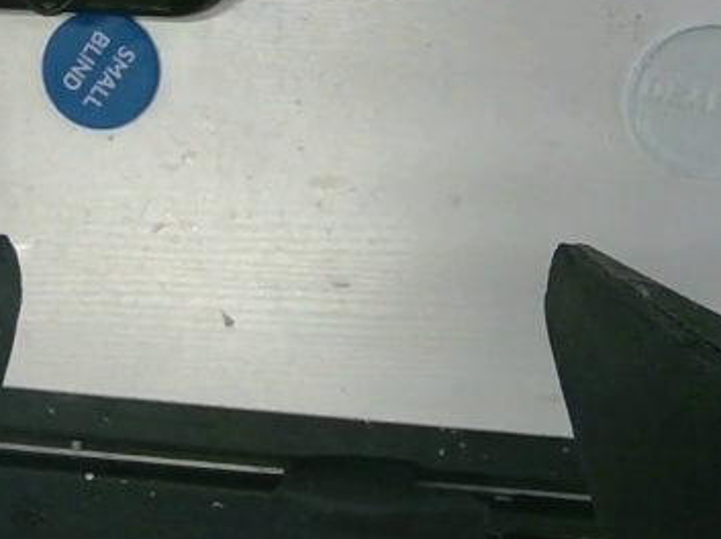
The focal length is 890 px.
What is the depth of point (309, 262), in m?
0.363
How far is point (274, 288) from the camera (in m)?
0.366
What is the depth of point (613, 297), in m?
0.119
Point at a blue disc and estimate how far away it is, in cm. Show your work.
Location: (101, 70)
Endpoints: (41, 72), (160, 72)
Span in the image = 160 - 41 = 119 px
Real span ~ 5.0 cm
Distance = focal length * real span / span in the image = 890 * 5.0 / 119 = 37.4 cm
